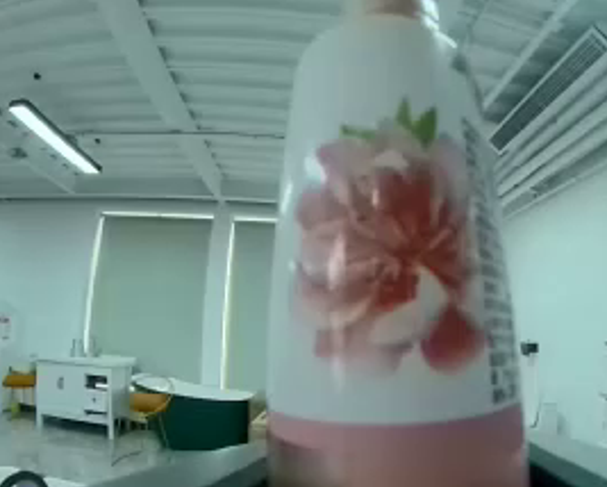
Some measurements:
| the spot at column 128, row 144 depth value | 3290 mm |
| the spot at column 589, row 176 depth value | 2054 mm |
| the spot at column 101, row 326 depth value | 3943 mm |
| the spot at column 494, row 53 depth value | 1709 mm |
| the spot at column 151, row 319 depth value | 3969 mm |
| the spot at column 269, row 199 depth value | 4021 mm |
